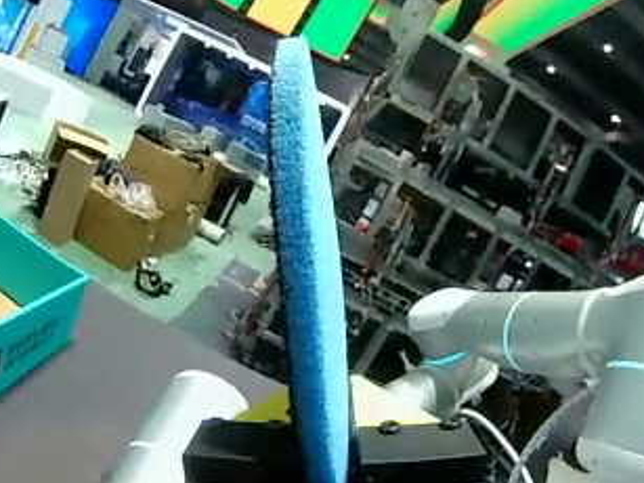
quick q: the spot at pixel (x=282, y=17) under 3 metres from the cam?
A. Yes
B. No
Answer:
B
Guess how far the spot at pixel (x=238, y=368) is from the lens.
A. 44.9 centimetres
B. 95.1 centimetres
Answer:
B
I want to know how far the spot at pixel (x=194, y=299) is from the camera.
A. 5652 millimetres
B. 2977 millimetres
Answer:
B
